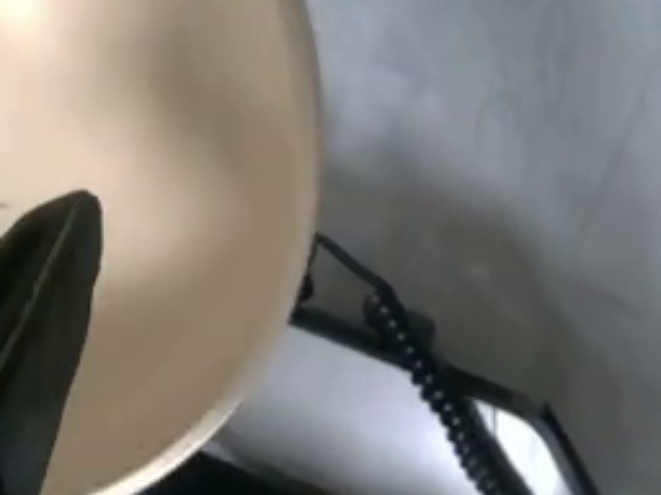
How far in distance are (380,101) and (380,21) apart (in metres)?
0.068

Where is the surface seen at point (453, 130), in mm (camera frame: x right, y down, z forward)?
(103, -99, 703)

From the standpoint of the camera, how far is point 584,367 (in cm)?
67.8

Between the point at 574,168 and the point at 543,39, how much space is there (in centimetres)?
10.8

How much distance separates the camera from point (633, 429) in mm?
670

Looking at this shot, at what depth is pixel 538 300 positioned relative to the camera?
68.7 centimetres

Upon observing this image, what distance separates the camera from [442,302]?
0.709m

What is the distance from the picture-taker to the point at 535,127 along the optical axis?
2.242 ft

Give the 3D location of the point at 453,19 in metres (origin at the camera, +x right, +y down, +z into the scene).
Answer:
(0.103, -0.191, 0.699)

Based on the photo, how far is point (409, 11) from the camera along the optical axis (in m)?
0.709

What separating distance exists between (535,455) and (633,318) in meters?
0.253

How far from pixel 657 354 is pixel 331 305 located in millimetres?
268

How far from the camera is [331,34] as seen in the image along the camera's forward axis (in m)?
0.728

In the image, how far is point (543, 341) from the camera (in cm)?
68.7

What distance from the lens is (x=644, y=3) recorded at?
656 mm

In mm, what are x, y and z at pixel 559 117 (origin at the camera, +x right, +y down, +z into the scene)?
(186, -106, 678)
